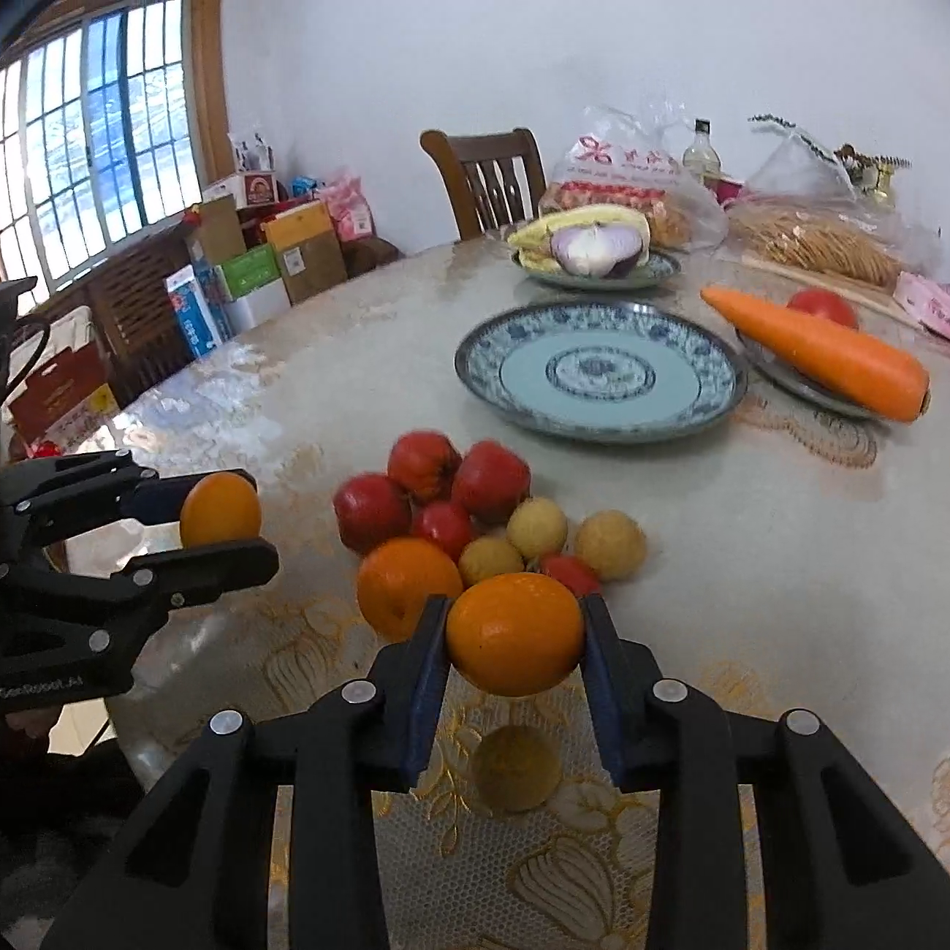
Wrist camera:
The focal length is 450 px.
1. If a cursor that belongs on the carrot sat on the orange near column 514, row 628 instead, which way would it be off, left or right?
left
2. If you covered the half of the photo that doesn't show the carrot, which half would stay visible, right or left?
right
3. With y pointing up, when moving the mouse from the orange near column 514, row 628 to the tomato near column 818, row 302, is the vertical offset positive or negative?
positive
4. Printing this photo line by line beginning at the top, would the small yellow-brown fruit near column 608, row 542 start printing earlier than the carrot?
no
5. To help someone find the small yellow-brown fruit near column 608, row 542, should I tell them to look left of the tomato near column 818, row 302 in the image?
yes
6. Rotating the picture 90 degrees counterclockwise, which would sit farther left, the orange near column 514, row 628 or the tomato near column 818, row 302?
the tomato
